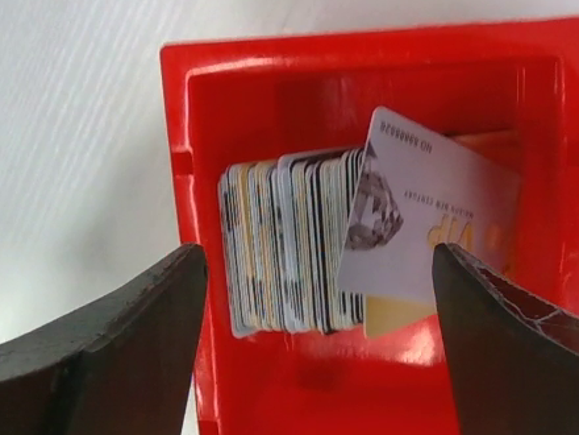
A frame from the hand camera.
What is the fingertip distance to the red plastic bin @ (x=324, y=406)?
It measures 122 millimeters.
